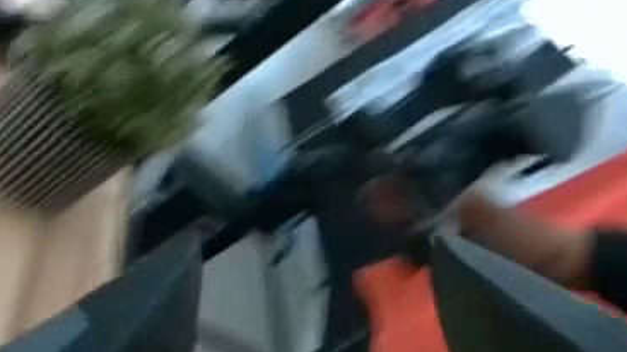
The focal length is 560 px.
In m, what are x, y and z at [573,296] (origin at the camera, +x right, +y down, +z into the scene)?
(0.037, 0.017, 0.081)

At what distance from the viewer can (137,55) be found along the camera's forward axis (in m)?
0.43

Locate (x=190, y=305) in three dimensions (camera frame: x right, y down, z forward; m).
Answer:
(-0.021, 0.022, 0.093)

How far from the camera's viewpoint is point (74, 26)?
0.44 metres

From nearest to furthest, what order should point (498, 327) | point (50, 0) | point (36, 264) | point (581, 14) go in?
point (498, 327) → point (36, 264) → point (50, 0) → point (581, 14)

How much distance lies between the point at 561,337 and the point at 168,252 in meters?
0.06

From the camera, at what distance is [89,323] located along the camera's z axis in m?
0.07

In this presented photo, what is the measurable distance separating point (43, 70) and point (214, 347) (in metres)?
1.51

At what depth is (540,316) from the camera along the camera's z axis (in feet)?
0.24

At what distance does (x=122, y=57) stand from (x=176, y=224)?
0.37 metres

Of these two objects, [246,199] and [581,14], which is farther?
[581,14]

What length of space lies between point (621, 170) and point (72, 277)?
1.39 meters

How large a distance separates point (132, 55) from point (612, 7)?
9.607 ft

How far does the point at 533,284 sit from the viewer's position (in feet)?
0.28

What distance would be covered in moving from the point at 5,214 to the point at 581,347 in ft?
1.73

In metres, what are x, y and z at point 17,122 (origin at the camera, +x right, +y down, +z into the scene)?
(-0.258, -0.047, 0.462)

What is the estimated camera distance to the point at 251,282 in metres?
2.21

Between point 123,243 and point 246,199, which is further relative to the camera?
point 246,199

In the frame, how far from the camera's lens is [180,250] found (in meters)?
0.09

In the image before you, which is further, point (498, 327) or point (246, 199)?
point (246, 199)

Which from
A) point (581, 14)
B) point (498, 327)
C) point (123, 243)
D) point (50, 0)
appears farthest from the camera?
point (581, 14)

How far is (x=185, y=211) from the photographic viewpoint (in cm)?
78.2

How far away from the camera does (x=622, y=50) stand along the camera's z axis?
279.2cm
